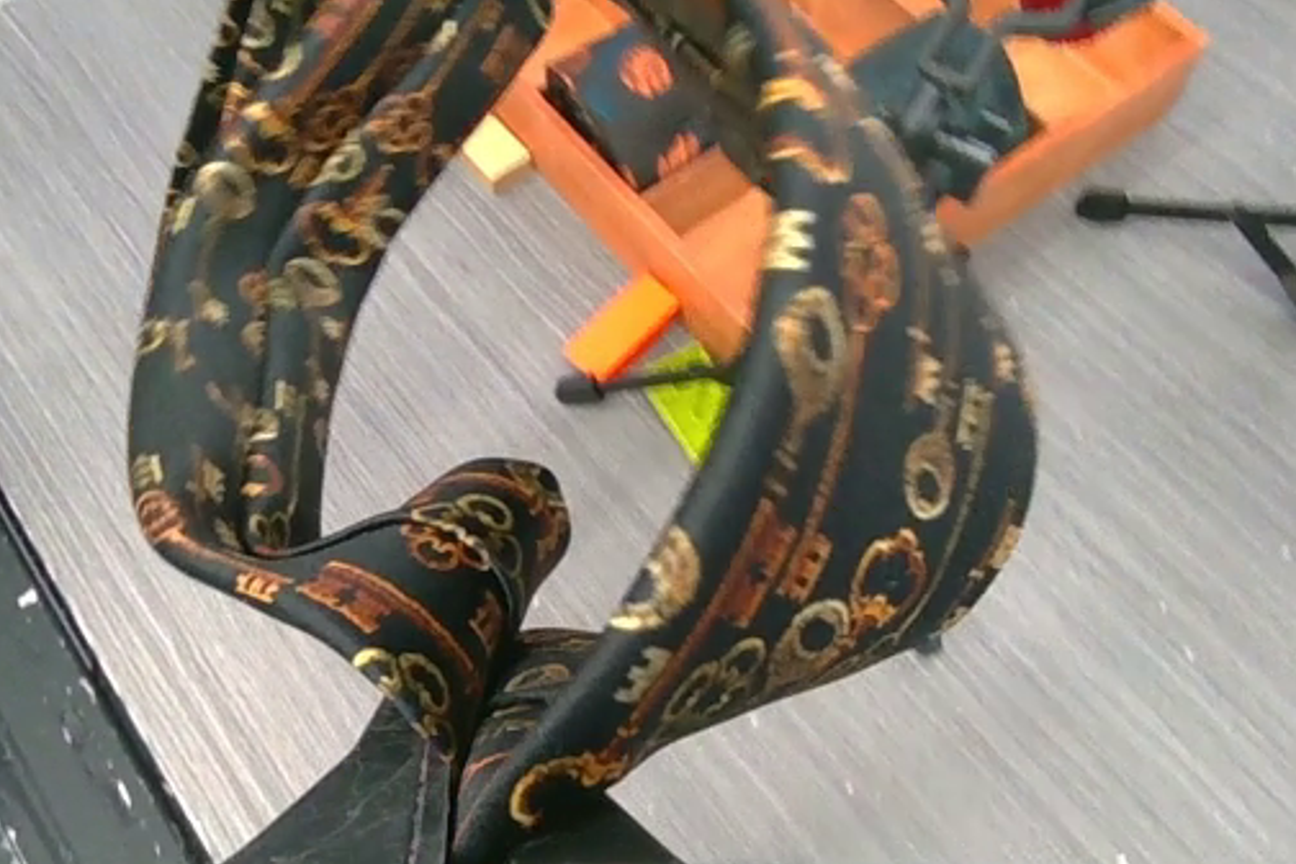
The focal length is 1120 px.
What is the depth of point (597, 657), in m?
0.084
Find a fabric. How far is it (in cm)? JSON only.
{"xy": [842, 528], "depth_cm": 9.3}
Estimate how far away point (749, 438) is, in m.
0.082
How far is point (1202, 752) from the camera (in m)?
0.433
